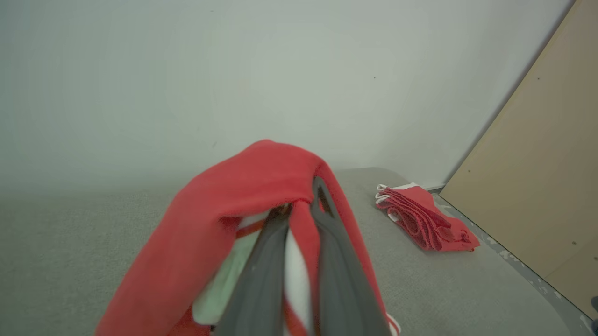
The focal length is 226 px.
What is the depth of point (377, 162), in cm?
83.3
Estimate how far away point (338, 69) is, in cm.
52.8
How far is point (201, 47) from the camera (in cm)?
37.5
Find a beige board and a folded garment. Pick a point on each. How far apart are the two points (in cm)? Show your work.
Beige board: at (551, 162), depth ≈ 88.1 cm
Folded garment: at (421, 219), depth ≈ 38.2 cm
Difference in the image plane ≈ 84.5 cm
Depth difference = 88.1 − 38.2 = 49.9 cm
Total distance = √(difference in the image plane² + depth difference²) = √(84.5² + 49.9²) = 98.1 cm
